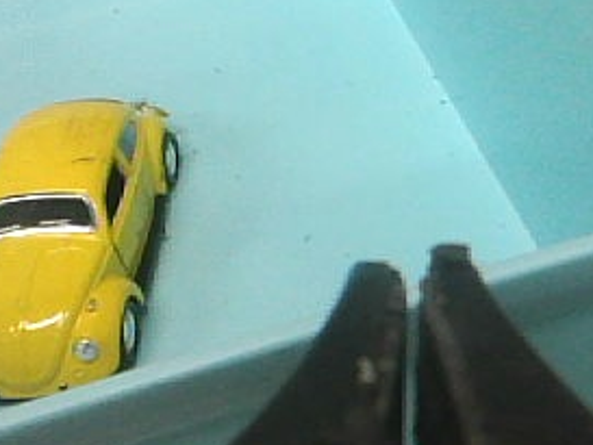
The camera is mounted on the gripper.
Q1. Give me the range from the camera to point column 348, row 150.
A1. Looks like 33.8 cm.

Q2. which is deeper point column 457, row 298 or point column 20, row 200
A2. It would be point column 20, row 200.

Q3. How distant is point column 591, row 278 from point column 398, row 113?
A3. They're about 18.0 cm apart.

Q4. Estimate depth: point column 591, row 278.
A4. Approximately 17.4 cm.

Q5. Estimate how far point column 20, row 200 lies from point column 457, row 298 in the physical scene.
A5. Best guess: 21.2 cm.

